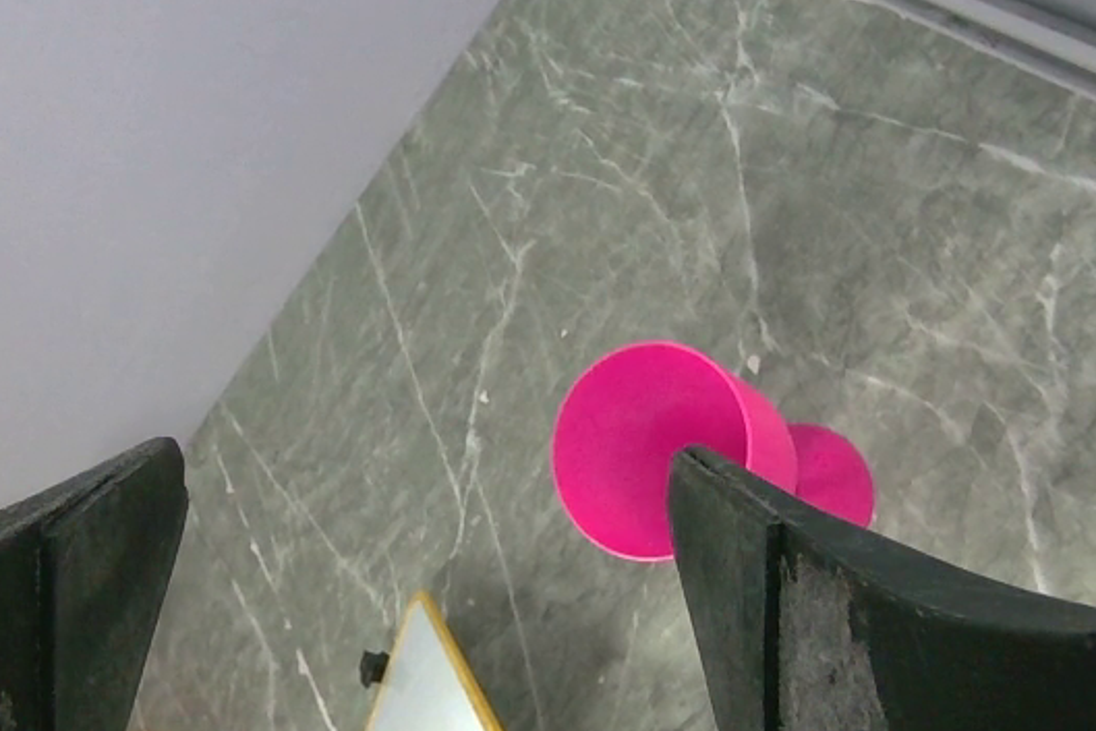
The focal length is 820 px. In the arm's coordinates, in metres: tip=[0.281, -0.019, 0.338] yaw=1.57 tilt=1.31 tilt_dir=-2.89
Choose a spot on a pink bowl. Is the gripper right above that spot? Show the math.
Pink bowl: pixel (655, 398)
Where the gripper would land: (914, 569)
Offset right in the image ≈ -0.057 m
Offset up in the image ≈ 0.064 m
Image right, in the arm's axes = (cos(yaw), sin(yaw)) = (cos(1.57), sin(1.57)) = (0.001, 1.000)
Image up, in the arm's axes = (-sin(yaw), cos(yaw)) = (-1.000, 0.001)
Move = offset right * image right + offset up * image up = -0.057 * (0.001, 1.000) + 0.064 * (-1.000, 0.001) = (-0.064, -0.057) m
Target = tip + move = (0.281, -0.019) + (-0.064, -0.057) = (0.217, -0.076) m
Distance to move = sqrt((-0.064)^2 + (-0.057)^2) = 0.086 m
Lined up (within 0.02 m)? 0.086 >= 0.02, so no
